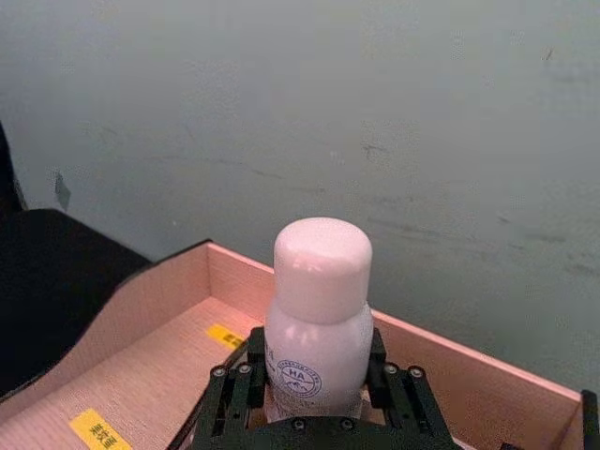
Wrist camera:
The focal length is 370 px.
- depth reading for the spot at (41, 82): 594 mm
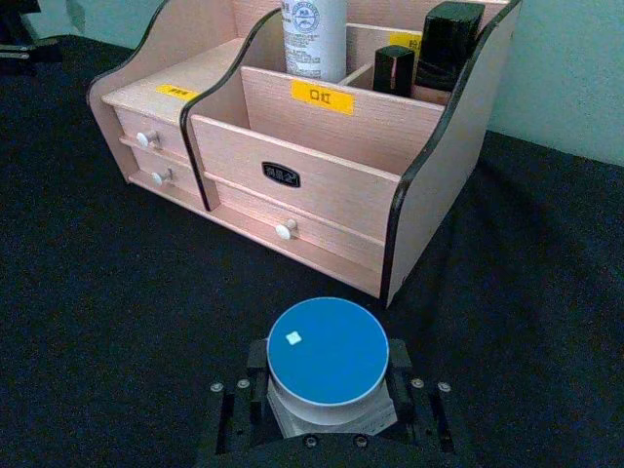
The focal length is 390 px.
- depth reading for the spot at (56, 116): 492 mm
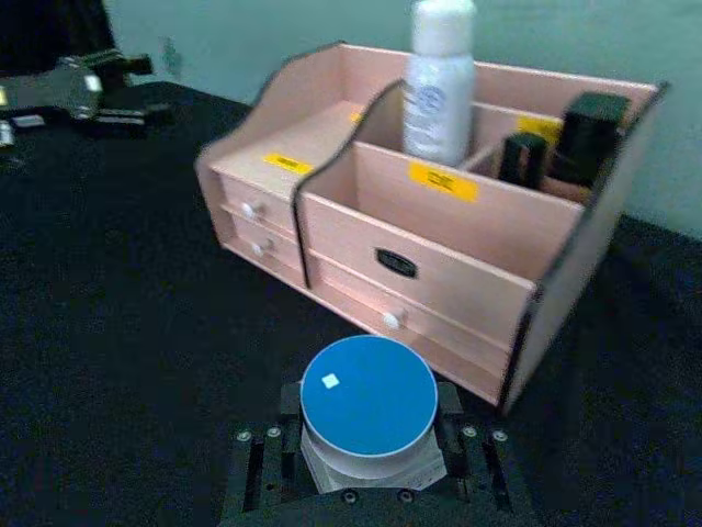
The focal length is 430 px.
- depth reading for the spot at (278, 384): 280 mm
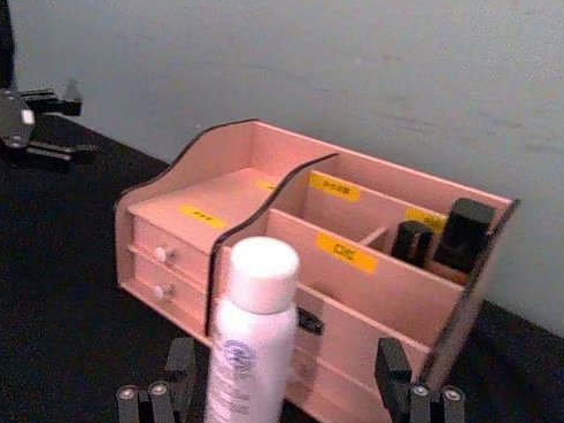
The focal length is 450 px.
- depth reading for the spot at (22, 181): 596 mm
